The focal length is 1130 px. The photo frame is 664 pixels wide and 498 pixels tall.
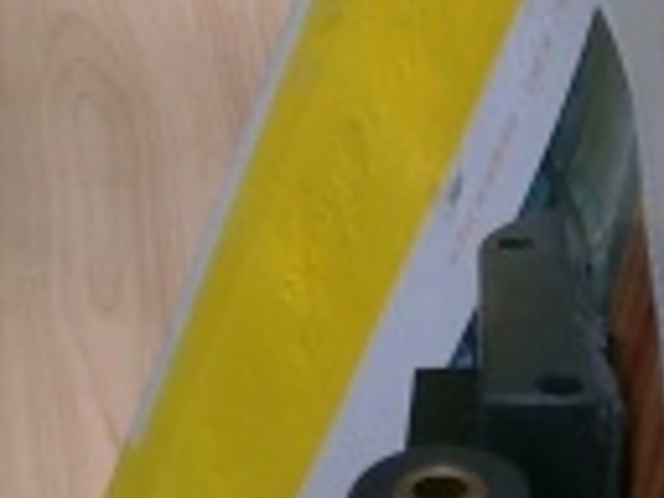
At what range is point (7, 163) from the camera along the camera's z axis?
0.373m

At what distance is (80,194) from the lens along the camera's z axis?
0.366m

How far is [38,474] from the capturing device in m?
0.290

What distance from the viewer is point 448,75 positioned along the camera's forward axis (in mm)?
128

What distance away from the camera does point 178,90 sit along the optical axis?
1.346 feet

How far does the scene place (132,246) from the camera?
1.154 ft

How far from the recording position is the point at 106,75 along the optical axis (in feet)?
1.352

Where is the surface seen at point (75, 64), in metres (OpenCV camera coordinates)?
(-0.088, -0.065, 0.415)

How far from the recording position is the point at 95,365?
1.038 ft

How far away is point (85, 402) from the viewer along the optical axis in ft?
1.008
